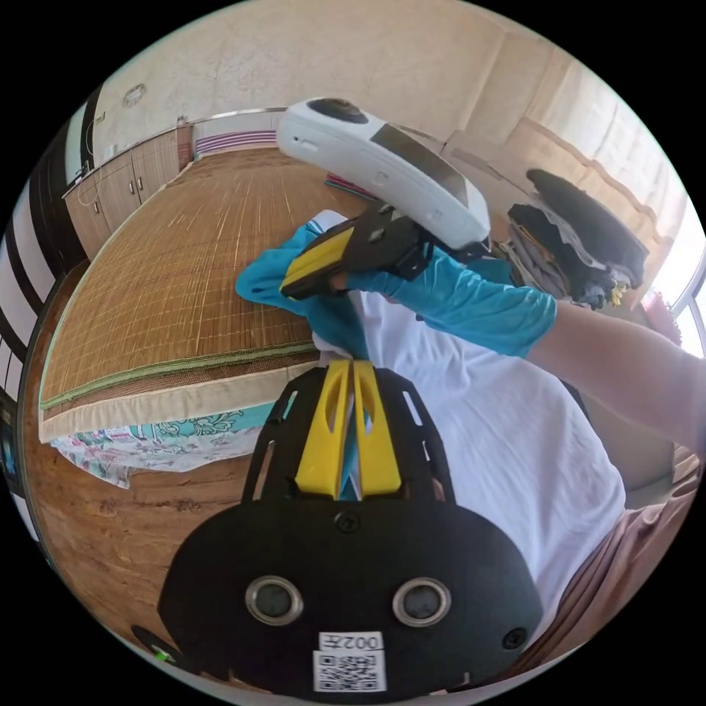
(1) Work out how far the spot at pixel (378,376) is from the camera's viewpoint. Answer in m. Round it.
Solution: 0.11 m
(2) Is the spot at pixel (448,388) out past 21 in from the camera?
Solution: nope
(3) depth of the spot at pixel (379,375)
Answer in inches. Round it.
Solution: 4 in
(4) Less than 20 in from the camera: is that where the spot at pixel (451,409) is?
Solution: yep
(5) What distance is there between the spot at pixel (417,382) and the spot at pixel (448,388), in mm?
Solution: 45 mm
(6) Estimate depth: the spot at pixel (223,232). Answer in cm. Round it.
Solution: 34 cm
